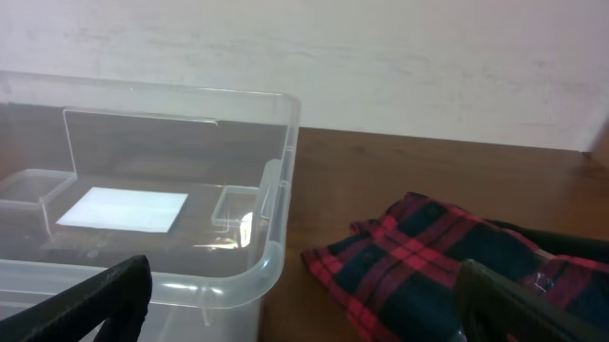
How much does the wrist need to advance for the fingertips to be even with the container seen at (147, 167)?
[1] 48.9 in [2] 5.5 in [3] 11.4 in [4] 23.7 in
3
In this wrist-cam shot, is the container on the left or the right side of the fingers?
[1] right [2] left
2
